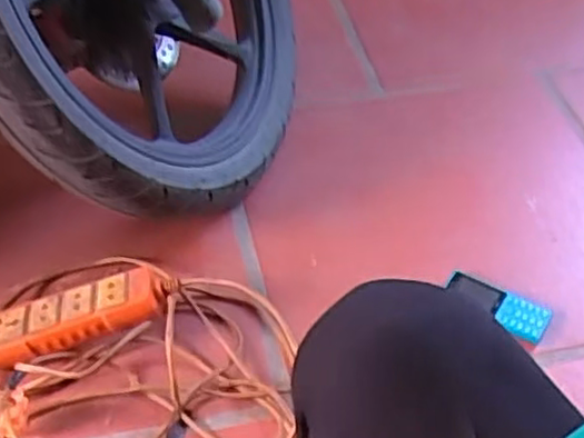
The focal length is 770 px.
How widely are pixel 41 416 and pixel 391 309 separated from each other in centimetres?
53.7

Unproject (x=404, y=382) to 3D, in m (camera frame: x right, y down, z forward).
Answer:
(0.052, 0.076, 0.352)

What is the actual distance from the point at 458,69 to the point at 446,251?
0.446 metres

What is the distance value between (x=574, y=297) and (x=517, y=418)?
61.5 cm

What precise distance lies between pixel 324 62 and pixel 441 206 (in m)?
0.325

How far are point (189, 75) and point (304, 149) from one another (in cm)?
17.8

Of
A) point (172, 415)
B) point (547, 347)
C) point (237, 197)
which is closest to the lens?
point (172, 415)

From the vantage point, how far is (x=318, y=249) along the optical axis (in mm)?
973

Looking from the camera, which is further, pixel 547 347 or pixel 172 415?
pixel 547 347

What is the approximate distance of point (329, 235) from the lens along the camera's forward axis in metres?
0.988

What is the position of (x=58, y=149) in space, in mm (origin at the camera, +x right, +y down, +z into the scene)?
(-224, -65, 762)

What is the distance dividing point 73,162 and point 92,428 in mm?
269

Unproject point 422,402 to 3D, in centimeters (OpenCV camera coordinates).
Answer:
(6.0, 8.5, 34.6)

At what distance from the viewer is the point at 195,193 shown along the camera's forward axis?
0.880 meters

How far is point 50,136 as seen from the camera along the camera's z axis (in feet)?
2.471

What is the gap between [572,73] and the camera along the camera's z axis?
1.299 metres

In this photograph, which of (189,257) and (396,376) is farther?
(189,257)

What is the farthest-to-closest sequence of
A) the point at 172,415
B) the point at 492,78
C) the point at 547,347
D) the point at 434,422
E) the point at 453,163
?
the point at 492,78 > the point at 453,163 > the point at 547,347 > the point at 172,415 > the point at 434,422

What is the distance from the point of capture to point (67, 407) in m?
0.793

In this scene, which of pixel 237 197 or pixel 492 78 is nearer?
pixel 237 197

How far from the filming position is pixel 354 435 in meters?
0.352

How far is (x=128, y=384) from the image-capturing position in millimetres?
802

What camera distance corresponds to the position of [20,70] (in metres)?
0.723
